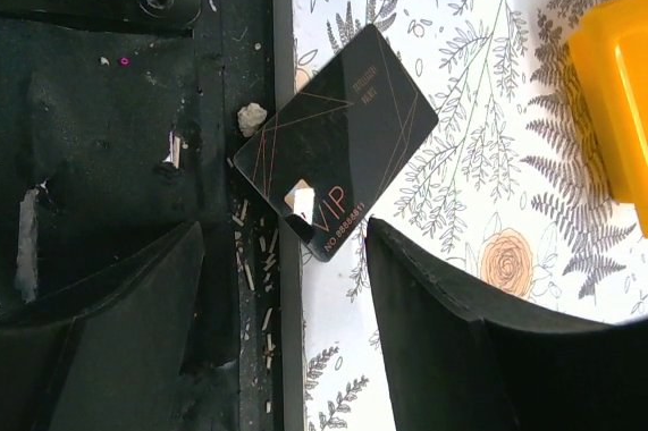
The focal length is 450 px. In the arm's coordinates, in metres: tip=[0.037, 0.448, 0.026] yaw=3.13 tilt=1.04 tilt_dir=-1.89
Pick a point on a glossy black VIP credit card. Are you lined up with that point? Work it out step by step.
Glossy black VIP credit card: at (326, 155)
Spot straight below the gripper: (249, 228)
Offset right in the image ≈ 0.024 m
Offset up in the image ≈ 0.027 m
Image right, in the arm's axes = (cos(yaw), sin(yaw)) = (cos(3.13), sin(3.13)) = (-1.000, 0.012)
Image up, in the arm's axes = (-sin(yaw), cos(yaw)) = (-0.012, -1.000)
Move = offset right × image right + offset up × image up = 0.024 × (-1.000, 0.012) + 0.027 × (-0.012, -1.000) = (-0.024, -0.027) m
Target = tip + move = (0.037, 0.448) + (-0.024, -0.027) = (0.013, 0.421) m
Length of the move = √((-0.024)² + (-0.027)²) = 0.036 m
Lined up (within 0.02 m)? 0.036 ≥ 0.02, so no
